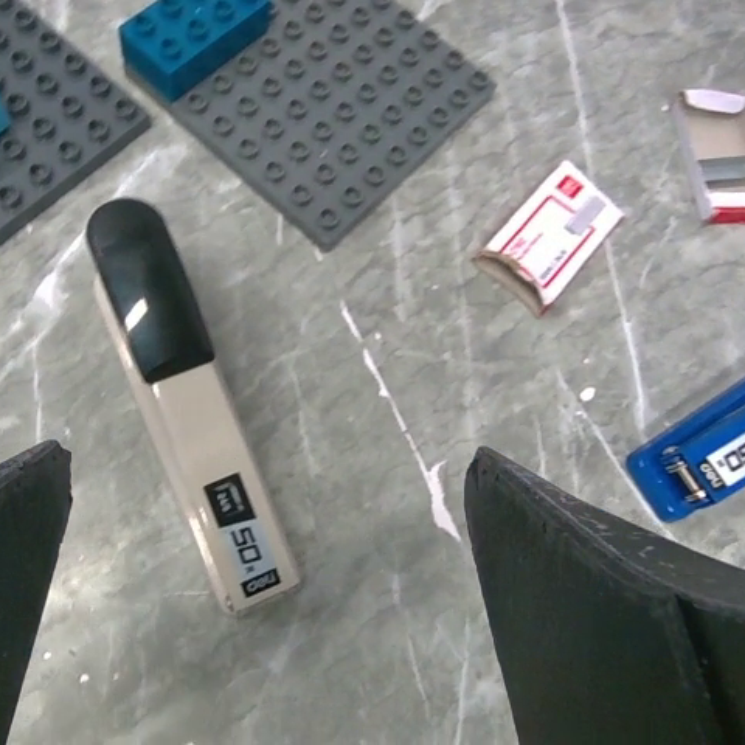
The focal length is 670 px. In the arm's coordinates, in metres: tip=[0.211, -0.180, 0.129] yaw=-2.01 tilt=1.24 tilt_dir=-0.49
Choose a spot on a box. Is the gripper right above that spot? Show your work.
Box: pixel (724, 151)
Spot straight below the gripper: (239, 507)
Error right in the image ≈ 0.240 m
Error up in the image ≈ 0.190 m
Image right, in the arm's axes = (cos(yaw), sin(yaw)) = (cos(-2.01), sin(-2.01)) = (-0.425, -0.905)
Image up, in the arm's axes = (-sin(yaw), cos(yaw)) = (0.905, -0.425)
Move = error right * image right + error up * image up = 0.240 * (-0.425, -0.905) + 0.190 * (0.905, -0.425) = (0.070, -0.298) m
Goal = tip + move = (0.211, -0.180) + (0.070, -0.298) = (0.281, -0.478) m
Length of the move = sqrt(0.070^2 + (-0.298)^2) = 0.306 m
Lined up (within 0.02 m)? 0.306 >= 0.02, so no
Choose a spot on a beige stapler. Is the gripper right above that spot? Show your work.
Beige stapler: pixel (143, 286)
Spot straight below the gripper: (239, 507)
Error right in the image ≈ -0.035 m
Error up in the image ≈ 0.068 m
Image right, in the arm's axes = (cos(yaw), sin(yaw)) = (cos(-2.01), sin(-2.01)) = (-0.425, -0.905)
Image up, in the arm's axes = (-sin(yaw), cos(yaw)) = (0.905, -0.425)
Move = error right * image right + error up * image up = -0.035 * (-0.425, -0.905) + 0.068 * (0.905, -0.425) = (0.076, 0.003) m
Goal = tip + move = (0.211, -0.180) + (0.076, 0.003) = (0.287, -0.177) m
Length of the move = sqrt(0.076^2 + 0.003^2) = 0.076 m
Lined up (within 0.02 m)? 0.076 >= 0.02, so no
